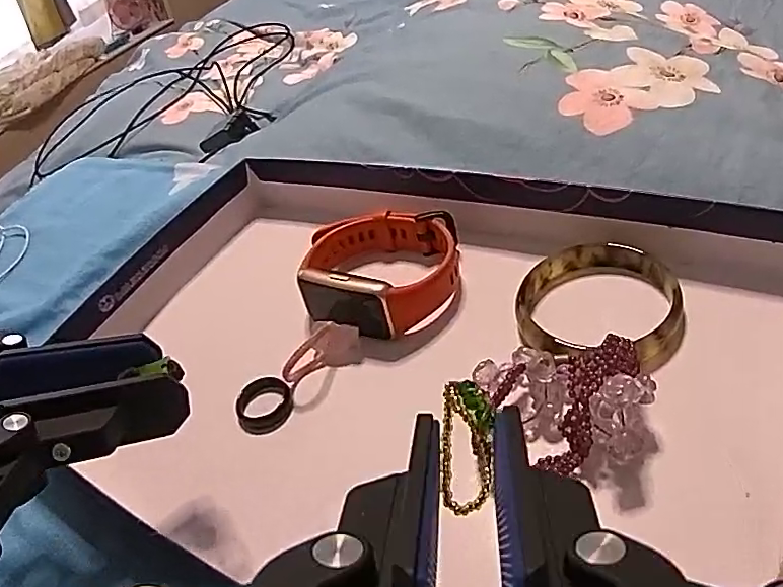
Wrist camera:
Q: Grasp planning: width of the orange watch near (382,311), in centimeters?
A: about 6.3cm
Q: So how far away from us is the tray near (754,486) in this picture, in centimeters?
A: about 16.3cm
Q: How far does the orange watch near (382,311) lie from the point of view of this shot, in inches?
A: about 8.9in
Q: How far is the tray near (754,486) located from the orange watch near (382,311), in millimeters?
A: about 140mm
